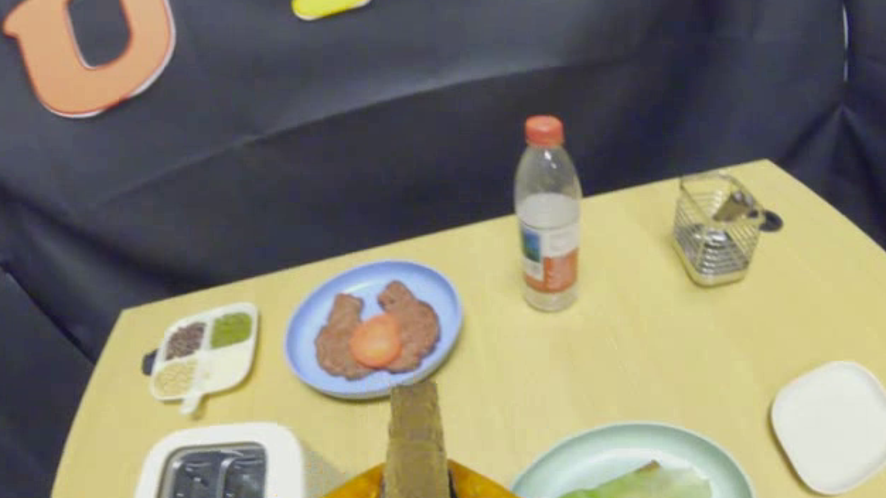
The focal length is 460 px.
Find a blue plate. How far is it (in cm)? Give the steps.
Pixel: (360, 282)
Edges: (290, 366), (457, 294)
Size in pixels = sqrt((457 - 290)^2 + (366 - 294)^2) = 182 px
Actual size: about 20.9 cm
Distance from the camera = focal length * actual size / size in pixels = 460 * 20.9 / 182 = 52.8 cm
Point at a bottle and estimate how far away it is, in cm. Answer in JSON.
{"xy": [548, 193], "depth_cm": 39.6}
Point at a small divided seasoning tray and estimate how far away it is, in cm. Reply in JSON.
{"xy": [208, 341], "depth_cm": 53.7}
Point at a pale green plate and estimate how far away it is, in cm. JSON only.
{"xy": [599, 454], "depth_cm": 32.8}
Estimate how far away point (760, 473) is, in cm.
26.6
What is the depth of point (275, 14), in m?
0.524
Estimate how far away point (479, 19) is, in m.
0.568
